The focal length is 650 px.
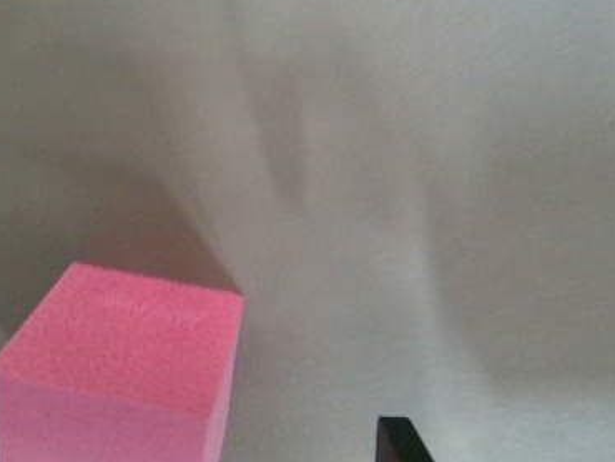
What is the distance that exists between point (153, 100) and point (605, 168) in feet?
0.428

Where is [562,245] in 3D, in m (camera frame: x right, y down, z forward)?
(0.074, 0.004, 0.200)

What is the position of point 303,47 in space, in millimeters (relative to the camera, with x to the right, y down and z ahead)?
(-1, -51, 179)

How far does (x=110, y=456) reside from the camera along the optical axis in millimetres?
166

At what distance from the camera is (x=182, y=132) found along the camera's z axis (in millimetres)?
190

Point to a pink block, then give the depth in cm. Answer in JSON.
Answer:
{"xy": [118, 419], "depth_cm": 16.0}

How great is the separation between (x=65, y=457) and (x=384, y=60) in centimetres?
13.8

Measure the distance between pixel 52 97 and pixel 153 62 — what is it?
34 mm

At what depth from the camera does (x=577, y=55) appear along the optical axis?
7.01 inches

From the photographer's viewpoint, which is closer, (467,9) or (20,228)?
(467,9)

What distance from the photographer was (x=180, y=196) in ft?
0.651

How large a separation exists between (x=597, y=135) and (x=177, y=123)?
0.118m

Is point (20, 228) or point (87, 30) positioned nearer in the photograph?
point (87, 30)

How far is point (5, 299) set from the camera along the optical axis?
0.711ft

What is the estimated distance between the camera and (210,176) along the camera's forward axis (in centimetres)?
19.5

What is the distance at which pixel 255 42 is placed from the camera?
17.9 cm

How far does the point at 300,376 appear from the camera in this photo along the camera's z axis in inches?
8.71
